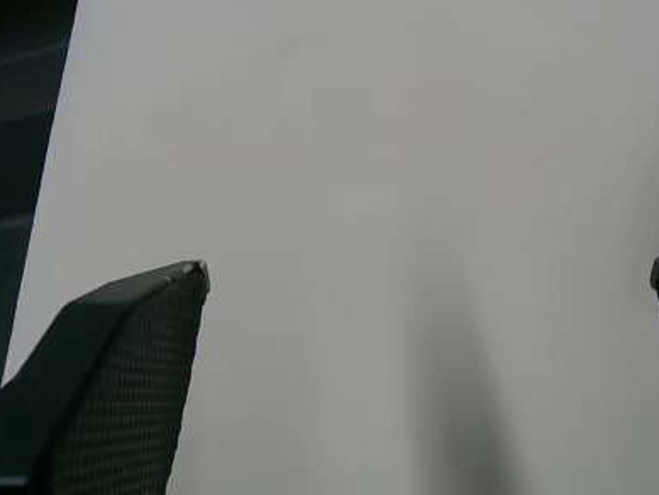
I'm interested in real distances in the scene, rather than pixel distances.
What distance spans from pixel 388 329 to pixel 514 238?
44mm

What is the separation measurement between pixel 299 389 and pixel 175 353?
4.00 inches

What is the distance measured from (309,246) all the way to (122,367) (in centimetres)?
13.8

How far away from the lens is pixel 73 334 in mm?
72

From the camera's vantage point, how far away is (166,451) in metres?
0.09

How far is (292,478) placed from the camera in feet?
0.58

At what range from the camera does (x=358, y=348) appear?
7.40 inches

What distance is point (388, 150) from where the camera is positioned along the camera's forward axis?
21.7 centimetres

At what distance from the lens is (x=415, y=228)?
0.656 ft

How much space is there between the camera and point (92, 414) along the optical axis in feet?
0.21

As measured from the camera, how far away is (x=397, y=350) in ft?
0.60

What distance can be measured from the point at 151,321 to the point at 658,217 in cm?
14.6

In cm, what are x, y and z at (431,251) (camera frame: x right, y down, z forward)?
(2.9, 0.1, 19.5)

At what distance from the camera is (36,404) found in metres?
0.06

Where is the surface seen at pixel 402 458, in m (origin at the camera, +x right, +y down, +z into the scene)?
(0.018, 0.053, 0.171)

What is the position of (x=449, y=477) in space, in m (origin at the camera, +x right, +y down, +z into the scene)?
(0.029, 0.056, 0.165)
